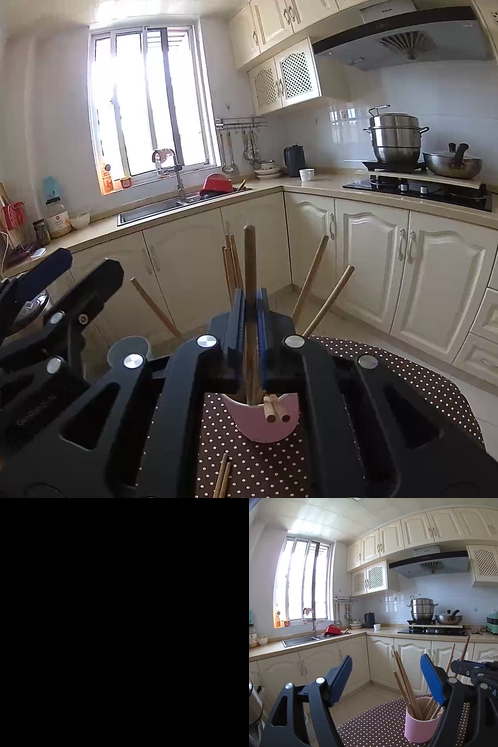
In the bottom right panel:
In three-dimensional space, how far apart are the brown dotted tablecloth at (377,724) and point (303,544)?
a) 382 cm b) 1273 cm c) 210 cm d) 698 cm
Answer: c
What's the range from the camera to the brown dotted tablecloth at (377,724)?
a) 26 cm b) 66 cm c) 105 cm d) 41 cm
Answer: a
What's the z-distance of point (388,578) from the camera?
a) 151 cm b) 1496 cm c) 324 cm d) 697 cm
Answer: a
Checking: how far is point (287,602) from point (351,612)?
a) 110 cm b) 55 cm
Answer: a
How far is it from point (335,540) over to point (437,626)?
a) 22 cm b) 46 cm c) 97 cm d) 204 cm
Answer: d
How far is point (437,626) from where the picture was taken?
a) 221 cm b) 104 cm c) 472 cm
Answer: b
How much farther off is point (303,544) than point (416,712)?
a) 49 cm b) 22 cm c) 106 cm
Answer: c
